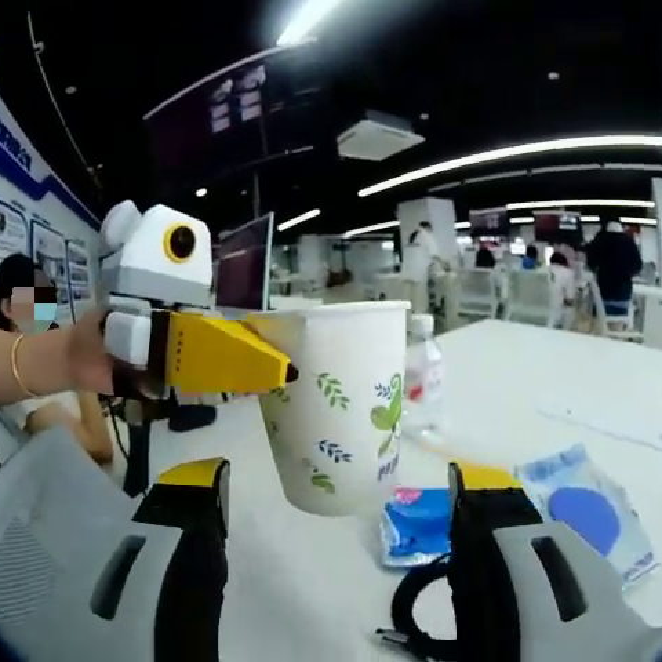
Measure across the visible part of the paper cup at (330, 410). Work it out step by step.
True size ≈ 4.9 cm
Opposite edges: (264, 418), (401, 402)
Size in the image = √((401 - 264)² + (418 - 402)²) = 138 px
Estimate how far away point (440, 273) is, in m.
3.457
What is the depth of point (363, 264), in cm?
558.8
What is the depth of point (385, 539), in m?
0.211
